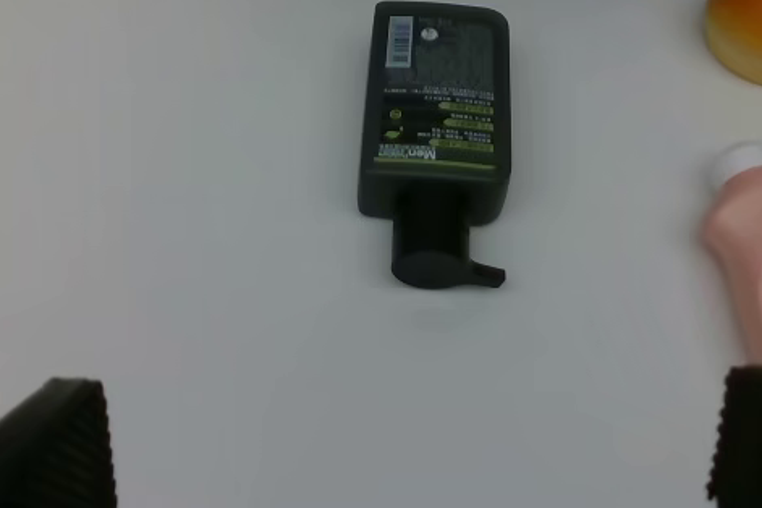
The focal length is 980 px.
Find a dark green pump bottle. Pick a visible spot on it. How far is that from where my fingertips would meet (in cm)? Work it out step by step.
Where the fingertips would meet: pixel (413, 404), depth ~ 12.4 cm
Dark green pump bottle: pixel (436, 114), depth ~ 41.9 cm
Forward = object depth - fingertip depth = 41.9 - 12.4 = 29.5 cm
Right of the fingertips ~ 1.8 cm
Down from the fingertips ~ -5.2 cm
Straight-line distance = sqrt(forward**2 + right**2 + down**2) = sqrt(29.5**2 + 1.8**2 + (-5.2)**2) = 30.0 cm
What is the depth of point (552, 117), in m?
0.469
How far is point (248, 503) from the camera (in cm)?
35.7
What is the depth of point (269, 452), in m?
0.368
